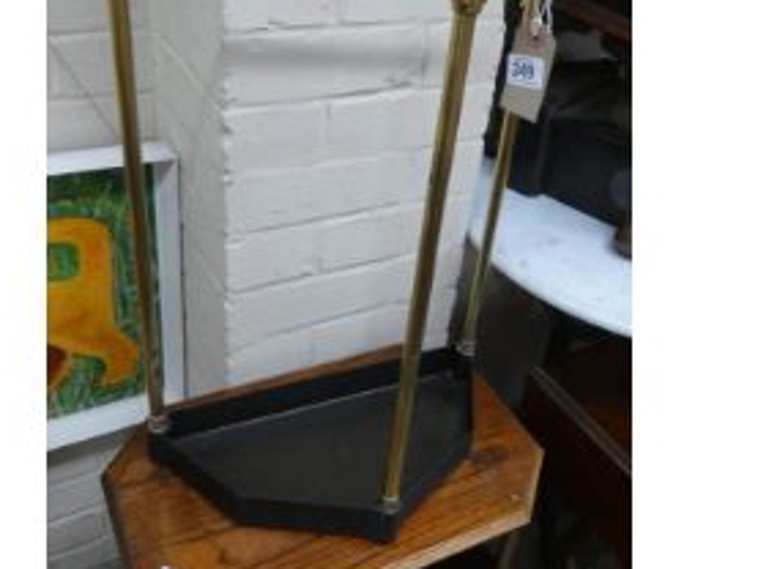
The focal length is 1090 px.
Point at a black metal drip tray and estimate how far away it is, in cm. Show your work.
Pixel: (324, 447)
Opposite edges: (154, 458), (472, 422)
Span in the image = √((472 - 154)² + (458 - 422)²) = 320 px
Actual span ≈ 41.5 cm
Distance = focal length · actual span / span in the image = 1090 · 41.5 / 320 = 141.4 cm
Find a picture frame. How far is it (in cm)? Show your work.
Pixel: (105, 291)
Opposite edges: (97, 436), (113, 149)
Span in the image = √((113 - 97)² + (436 - 149)²) = 287 px
Actual span ≈ 42.5 cm
Distance = focal length · actual span / span in the image = 1090 · 42.5 / 287 = 161.4 cm
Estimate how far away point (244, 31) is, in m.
1.253
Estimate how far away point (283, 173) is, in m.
1.387
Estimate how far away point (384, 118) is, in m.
1.406
